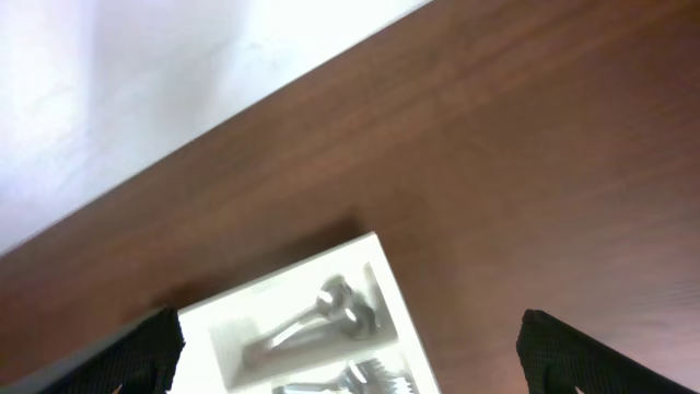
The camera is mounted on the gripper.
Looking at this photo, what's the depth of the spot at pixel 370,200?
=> About 0.448 m.
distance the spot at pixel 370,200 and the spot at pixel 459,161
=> About 0.117 m.
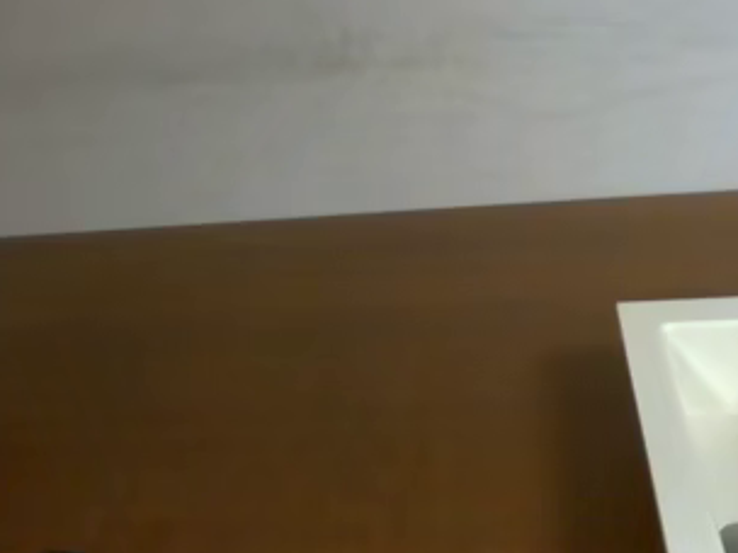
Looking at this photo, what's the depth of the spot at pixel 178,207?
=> About 0.669 m.
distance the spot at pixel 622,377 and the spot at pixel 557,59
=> About 0.265 m.
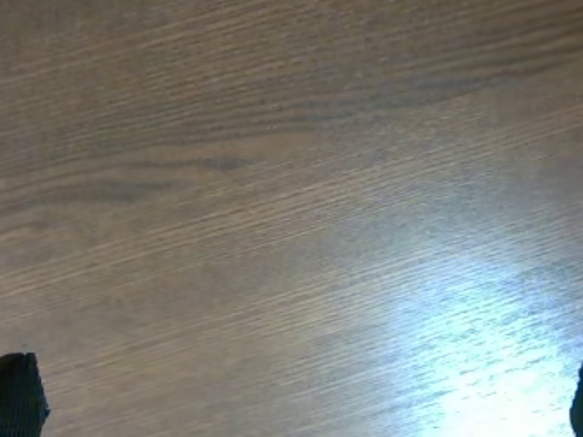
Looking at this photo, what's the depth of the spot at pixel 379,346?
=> About 0.295 m.
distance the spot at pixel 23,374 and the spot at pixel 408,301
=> About 0.225 m.
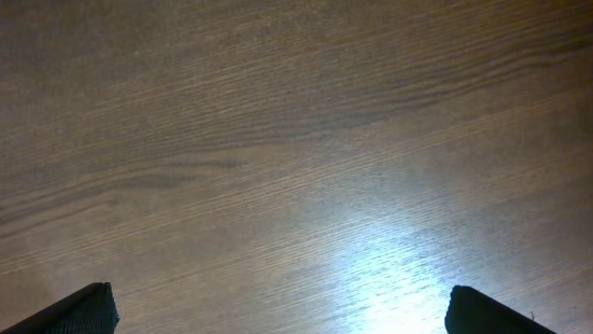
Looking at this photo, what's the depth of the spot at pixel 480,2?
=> About 0.279 m.
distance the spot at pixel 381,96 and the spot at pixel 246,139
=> About 0.110 m.
